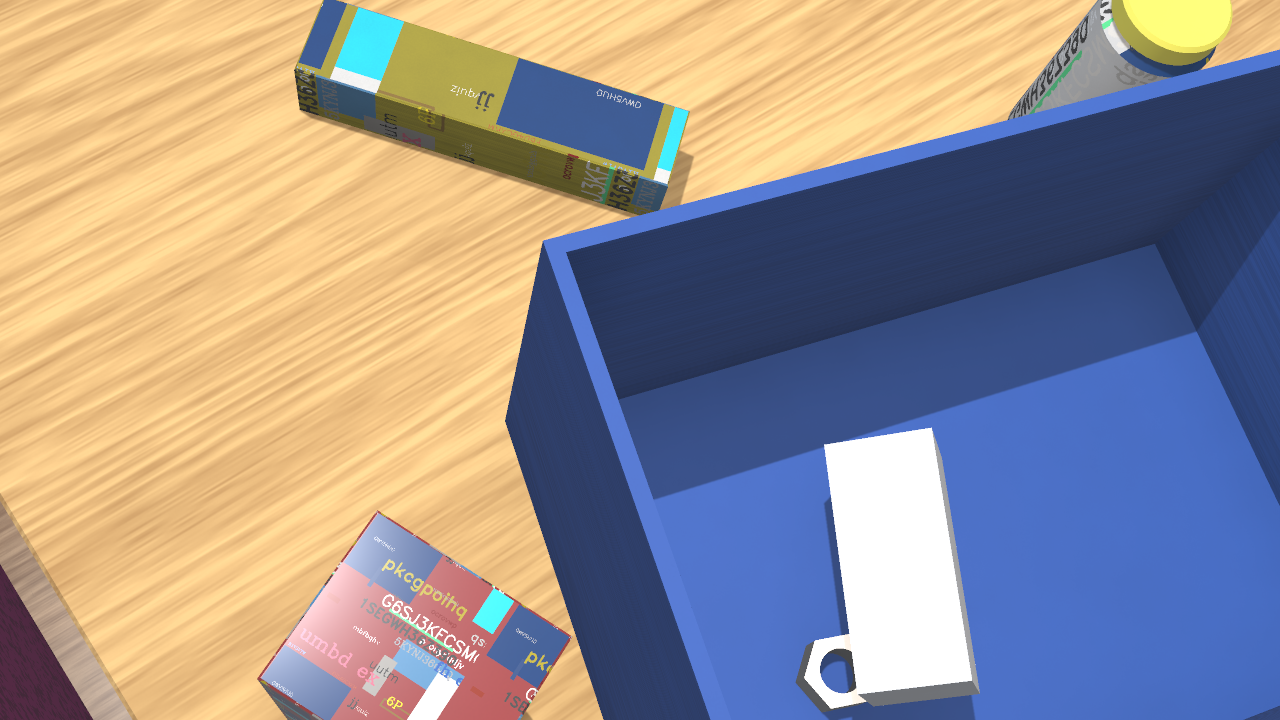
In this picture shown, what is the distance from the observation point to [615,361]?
2.204 ft

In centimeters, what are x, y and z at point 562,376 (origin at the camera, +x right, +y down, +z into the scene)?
(-2.9, 0.6, 55.6)

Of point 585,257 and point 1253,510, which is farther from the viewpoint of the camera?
point 1253,510

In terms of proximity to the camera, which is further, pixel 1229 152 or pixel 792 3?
pixel 792 3

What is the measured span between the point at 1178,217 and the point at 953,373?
0.477ft

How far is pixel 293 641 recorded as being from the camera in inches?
18.40

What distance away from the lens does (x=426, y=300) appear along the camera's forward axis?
74.3cm

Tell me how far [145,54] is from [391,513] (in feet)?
0.908

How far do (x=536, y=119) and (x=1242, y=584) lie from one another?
0.431 meters

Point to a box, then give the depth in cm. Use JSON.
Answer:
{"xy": [488, 108], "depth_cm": 73.6}

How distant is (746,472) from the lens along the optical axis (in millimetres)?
734

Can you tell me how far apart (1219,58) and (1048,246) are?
219mm

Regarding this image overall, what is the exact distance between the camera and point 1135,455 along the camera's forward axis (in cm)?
76.9

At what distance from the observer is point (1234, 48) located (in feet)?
2.852

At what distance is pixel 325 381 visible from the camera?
28.38 inches

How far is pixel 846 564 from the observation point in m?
0.658

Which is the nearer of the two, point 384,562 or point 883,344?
point 384,562

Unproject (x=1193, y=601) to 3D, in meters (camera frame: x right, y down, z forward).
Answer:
(0.281, 0.123, 0.747)
